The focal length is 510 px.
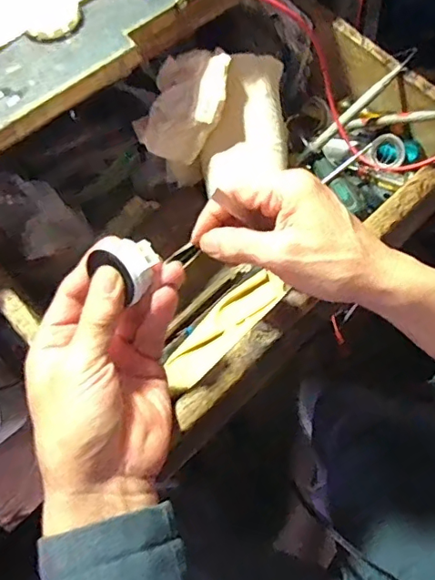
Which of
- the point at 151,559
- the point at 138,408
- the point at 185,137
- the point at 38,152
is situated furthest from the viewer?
the point at 38,152

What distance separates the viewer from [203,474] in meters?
1.017

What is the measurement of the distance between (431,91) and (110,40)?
0.909ft

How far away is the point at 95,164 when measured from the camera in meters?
0.501

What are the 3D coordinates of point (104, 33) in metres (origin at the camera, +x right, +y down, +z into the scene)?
(-0.082, -0.188, 0.365)

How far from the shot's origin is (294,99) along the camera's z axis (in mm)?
535

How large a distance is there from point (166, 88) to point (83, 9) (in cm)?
9.7

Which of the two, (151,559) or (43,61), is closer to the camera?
(151,559)

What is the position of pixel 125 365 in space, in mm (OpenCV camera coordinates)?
(-58, 47, 343)

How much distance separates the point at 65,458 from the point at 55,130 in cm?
31.7

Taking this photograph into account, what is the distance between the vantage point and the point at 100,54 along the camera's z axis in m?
0.358

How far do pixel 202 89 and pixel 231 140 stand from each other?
0.052m

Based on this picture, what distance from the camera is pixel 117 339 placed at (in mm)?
342

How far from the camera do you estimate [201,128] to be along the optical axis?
0.437 metres

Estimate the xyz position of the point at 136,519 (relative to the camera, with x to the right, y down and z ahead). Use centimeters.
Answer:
(-4.3, 12.5, 30.4)

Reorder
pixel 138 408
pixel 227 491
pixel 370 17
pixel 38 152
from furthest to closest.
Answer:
pixel 227 491 > pixel 370 17 > pixel 38 152 > pixel 138 408

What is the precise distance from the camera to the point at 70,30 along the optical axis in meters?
0.369

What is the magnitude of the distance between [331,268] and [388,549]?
308mm

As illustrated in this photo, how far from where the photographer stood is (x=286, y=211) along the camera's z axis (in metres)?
0.324

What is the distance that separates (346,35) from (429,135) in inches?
4.95

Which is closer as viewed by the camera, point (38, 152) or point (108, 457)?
point (108, 457)

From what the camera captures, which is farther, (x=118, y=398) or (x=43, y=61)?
(x=43, y=61)

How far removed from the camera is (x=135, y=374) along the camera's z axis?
1.131 feet
